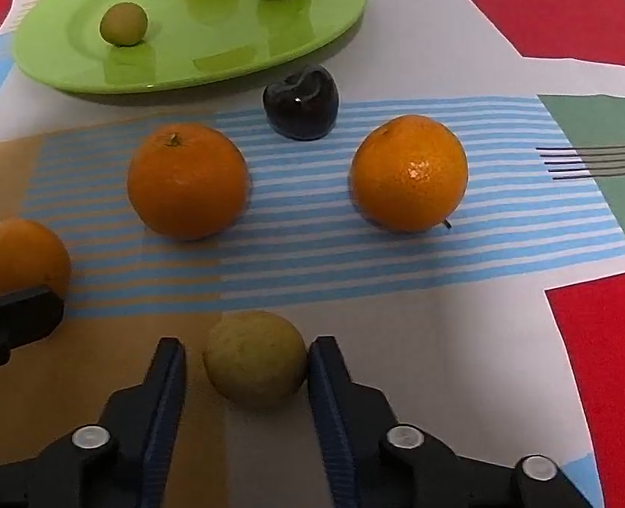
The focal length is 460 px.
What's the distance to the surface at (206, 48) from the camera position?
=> Maybe 22.1 centimeters.
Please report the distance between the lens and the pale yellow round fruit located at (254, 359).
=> It's about 10.8 centimeters away.
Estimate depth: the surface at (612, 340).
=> I'd say 13.9 centimeters.
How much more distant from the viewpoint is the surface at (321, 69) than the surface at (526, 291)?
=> Around 2.3 centimeters deeper.
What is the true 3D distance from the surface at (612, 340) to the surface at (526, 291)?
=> Looks like 4.0 centimeters.
